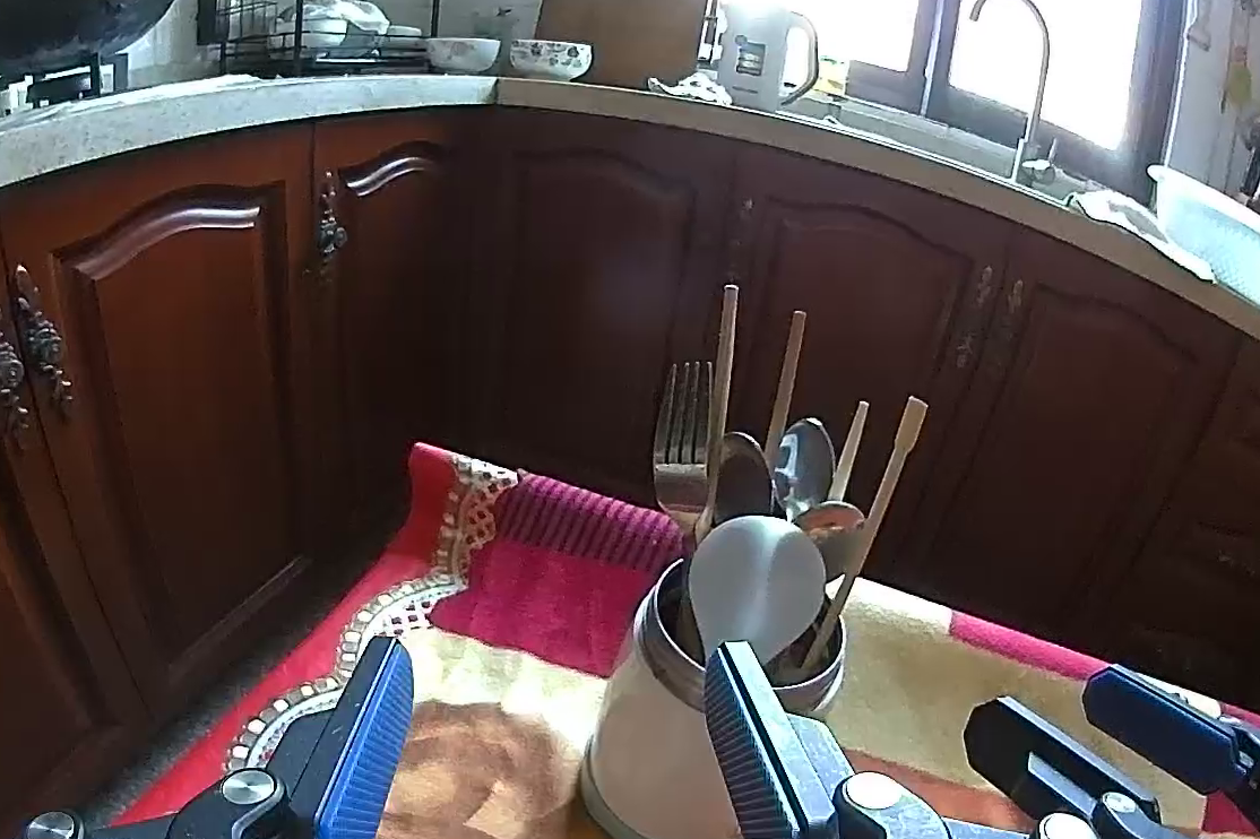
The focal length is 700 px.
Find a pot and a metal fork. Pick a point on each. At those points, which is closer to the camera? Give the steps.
Pot: at (58, 15), depth ≈ 46.8 cm
Metal fork: at (680, 439), depth ≈ 27.2 cm
Compare the depths: 27.2 < 46.8
Closer to the camera: metal fork
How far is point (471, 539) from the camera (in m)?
0.47
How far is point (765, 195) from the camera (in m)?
0.90
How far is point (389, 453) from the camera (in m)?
1.15
